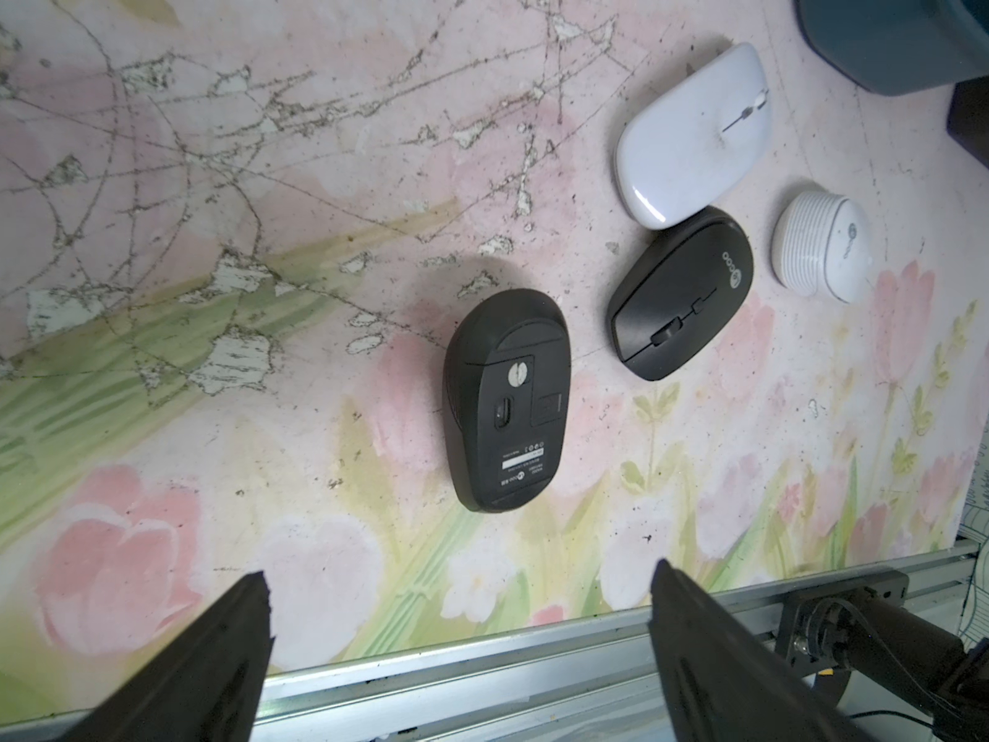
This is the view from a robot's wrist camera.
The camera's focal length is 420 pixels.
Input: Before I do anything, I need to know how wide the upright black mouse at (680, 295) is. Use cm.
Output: around 5.8 centimeters
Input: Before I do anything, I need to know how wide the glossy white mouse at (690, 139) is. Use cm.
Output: around 5.9 centimeters
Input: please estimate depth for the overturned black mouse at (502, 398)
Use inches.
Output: around 6.7 inches
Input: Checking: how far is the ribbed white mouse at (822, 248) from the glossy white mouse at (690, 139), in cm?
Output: around 12.4 centimeters
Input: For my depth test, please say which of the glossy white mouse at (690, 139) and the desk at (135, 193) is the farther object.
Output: the glossy white mouse
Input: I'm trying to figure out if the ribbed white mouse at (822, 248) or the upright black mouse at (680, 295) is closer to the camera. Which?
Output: the upright black mouse
